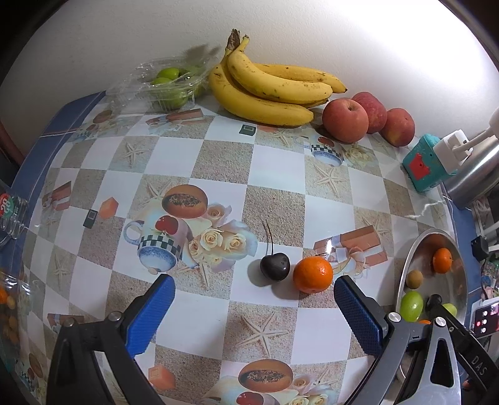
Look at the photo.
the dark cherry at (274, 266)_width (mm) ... 27
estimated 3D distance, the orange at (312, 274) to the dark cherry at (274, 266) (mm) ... 34
